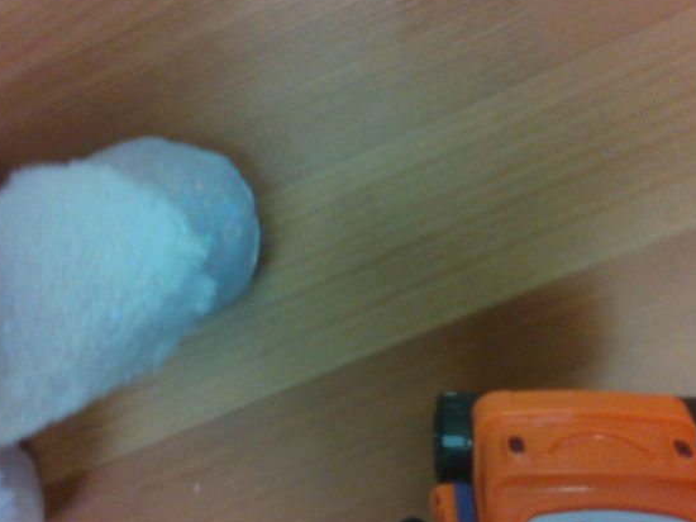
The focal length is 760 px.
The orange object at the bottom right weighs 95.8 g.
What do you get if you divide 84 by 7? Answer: 84 divided by 7 is 12.
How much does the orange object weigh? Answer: 95.8 g
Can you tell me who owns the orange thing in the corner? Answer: No, I can't tell who owns it from the photo.
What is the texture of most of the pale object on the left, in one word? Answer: Fuzzy
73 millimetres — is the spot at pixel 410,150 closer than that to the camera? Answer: No
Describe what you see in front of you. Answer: A pale, soft-looking object with a rounded, glittery end comes in from the left, with a bit of something similar below it. At the bottom right is part of an orange toy vehicle with a dark wheel. Both rest on a brown wood-look surface.
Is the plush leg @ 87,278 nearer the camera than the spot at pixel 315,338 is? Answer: Yes
